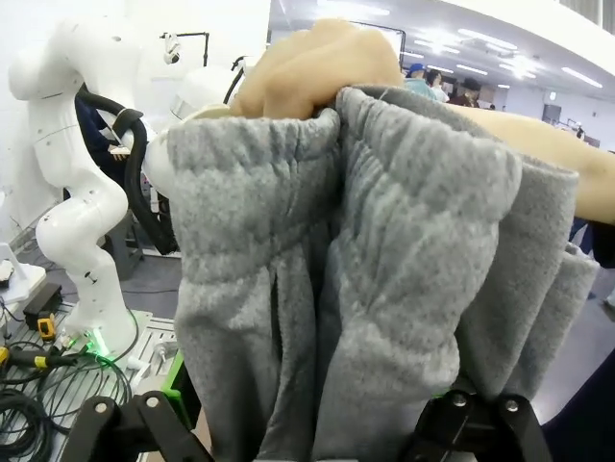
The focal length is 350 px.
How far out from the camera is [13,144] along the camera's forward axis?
195.3cm

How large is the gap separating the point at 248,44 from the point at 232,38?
0.204 meters

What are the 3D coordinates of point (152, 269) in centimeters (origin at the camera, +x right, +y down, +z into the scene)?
(-115.9, 22.0, 241.6)

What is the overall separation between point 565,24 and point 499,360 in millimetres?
5049

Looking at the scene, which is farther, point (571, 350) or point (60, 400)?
point (571, 350)

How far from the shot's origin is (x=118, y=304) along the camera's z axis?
72.4cm

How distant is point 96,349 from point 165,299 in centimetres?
151.6

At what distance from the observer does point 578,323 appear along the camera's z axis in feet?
6.897

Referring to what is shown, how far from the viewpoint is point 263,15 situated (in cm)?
328.1

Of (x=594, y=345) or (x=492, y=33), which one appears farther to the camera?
(x=492, y=33)

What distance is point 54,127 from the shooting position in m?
0.506

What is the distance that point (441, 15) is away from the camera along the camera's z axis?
3709 millimetres

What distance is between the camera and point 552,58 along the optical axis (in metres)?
3.809

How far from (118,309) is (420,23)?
5454 mm

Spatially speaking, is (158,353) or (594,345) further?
(594,345)

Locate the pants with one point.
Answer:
(384, 288)

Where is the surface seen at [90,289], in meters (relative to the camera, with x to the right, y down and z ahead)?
(-0.469, 0.105, 0.647)

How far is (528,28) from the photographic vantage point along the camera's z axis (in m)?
3.041
